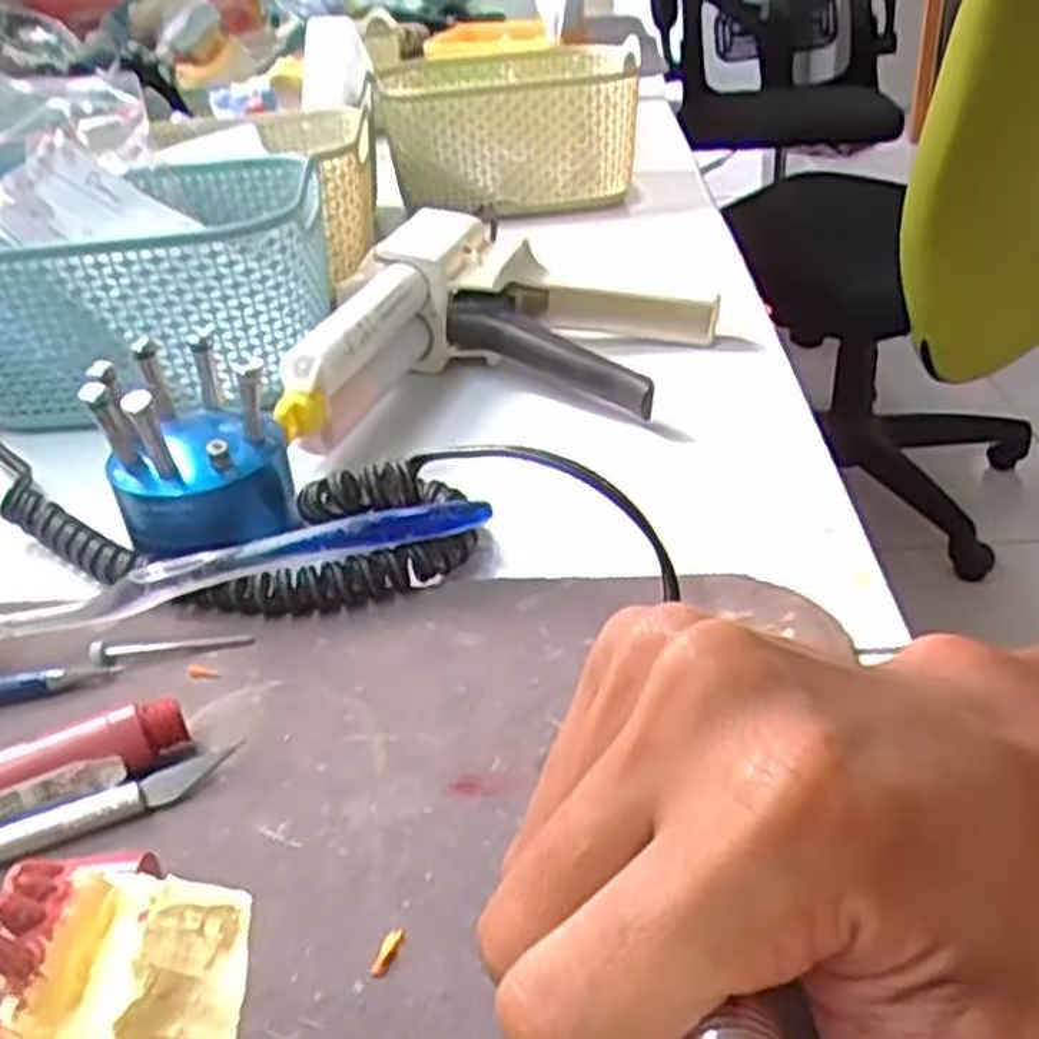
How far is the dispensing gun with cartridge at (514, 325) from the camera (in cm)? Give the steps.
Opposite edges: (282, 357), (719, 311)
Real span ≈ 18.4 cm
Span in the image = √((719 - 282)² + (357 - 311)²) = 439 px
Focal length ≈ 1030 px
Distance = focal length × real span / span in the image = 1030 × 18.4 / 439 = 43.2 cm
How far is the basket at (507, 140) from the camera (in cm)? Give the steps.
Opposite edges: (376, 120), (638, 95)
Real span ≈ 18.3 cm
Span in the image = √((638 - 376)² + (120 - 95)²) = 263 px
Distance = focal length × real span / span in the image = 1030 × 18.3 / 263 = 71.7 cm
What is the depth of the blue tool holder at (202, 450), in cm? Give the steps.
Opposite edges: (143, 338), (218, 549)
Real span ≈ 7.6 cm
Span in the image = √((218 - 143)² + (549 - 338)²) = 224 px
Distance = focal length × real span / span in the image = 1030 × 7.6 / 224 = 34.9 cm
